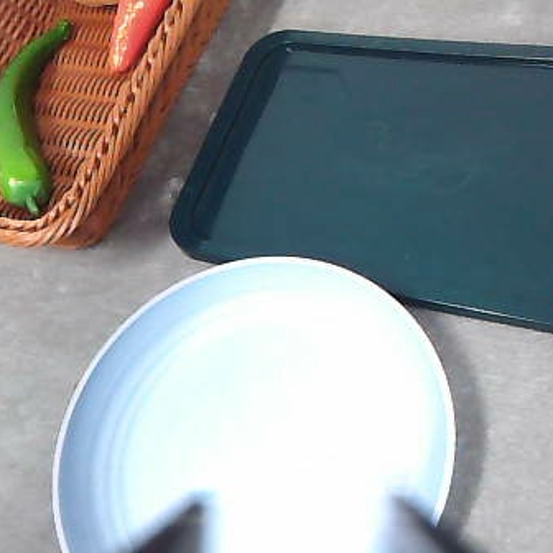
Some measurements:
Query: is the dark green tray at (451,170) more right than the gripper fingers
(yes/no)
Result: yes
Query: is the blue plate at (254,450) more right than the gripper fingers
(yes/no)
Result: no
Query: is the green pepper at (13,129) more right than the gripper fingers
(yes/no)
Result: no
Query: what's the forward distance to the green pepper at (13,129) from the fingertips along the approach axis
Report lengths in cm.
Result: 36.1cm or so.
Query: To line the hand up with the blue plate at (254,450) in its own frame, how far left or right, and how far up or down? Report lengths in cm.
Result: The gripper should go 2.2cm to the left and 10.2cm down.
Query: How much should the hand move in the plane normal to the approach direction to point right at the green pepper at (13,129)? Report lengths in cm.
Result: Move 17.3cm to the left and 4.3cm up.
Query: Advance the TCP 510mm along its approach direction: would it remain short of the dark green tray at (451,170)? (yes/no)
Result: no
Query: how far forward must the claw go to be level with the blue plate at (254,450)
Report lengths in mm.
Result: Roughly 216mm.
